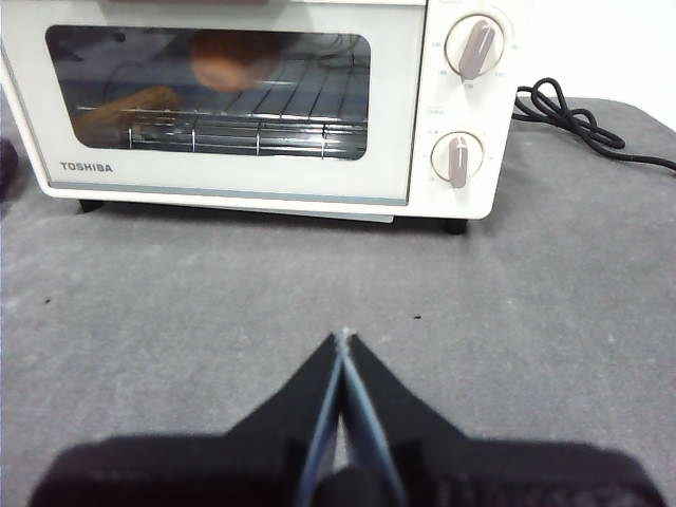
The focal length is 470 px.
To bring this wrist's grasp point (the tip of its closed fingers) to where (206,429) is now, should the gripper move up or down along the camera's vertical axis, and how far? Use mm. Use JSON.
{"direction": "down", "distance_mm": 64}

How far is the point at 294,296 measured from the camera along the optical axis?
332 mm

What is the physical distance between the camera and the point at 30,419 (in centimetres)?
24.3

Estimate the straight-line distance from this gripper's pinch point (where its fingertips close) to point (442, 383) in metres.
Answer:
0.157

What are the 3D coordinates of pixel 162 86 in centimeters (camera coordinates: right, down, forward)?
(-13.0, -11.7, 33.7)

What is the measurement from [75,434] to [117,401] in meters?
0.024

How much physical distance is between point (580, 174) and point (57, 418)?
1.676 feet

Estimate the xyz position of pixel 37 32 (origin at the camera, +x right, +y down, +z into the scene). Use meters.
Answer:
(-0.208, -0.148, 0.320)

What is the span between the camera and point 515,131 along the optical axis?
0.620 m

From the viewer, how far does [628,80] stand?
0.737 metres

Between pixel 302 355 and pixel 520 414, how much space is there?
0.413 feet

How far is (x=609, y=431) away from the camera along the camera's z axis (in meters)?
0.250

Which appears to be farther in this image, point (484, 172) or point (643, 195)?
point (643, 195)

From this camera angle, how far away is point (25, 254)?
1.189ft

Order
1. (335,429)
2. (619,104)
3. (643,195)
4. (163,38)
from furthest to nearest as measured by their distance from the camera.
(619,104), (643,195), (163,38), (335,429)

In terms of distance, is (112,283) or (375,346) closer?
(375,346)

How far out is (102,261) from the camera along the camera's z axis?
1.175 ft

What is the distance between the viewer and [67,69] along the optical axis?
0.335 meters

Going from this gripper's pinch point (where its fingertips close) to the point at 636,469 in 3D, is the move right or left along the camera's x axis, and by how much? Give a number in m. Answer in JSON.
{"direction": "right", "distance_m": 0.034}

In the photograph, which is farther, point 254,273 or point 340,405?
point 254,273

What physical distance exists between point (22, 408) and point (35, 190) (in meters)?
0.270

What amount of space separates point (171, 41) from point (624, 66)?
0.689 m

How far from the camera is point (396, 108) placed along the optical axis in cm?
33.0

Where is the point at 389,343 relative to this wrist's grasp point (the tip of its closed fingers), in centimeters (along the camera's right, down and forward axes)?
(2.7, 3.2, 16.4)

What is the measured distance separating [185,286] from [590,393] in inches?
10.48

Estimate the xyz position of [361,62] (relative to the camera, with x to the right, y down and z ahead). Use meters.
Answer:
(0.010, -0.125, 0.316)

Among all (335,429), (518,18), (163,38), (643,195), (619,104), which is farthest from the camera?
(619,104)
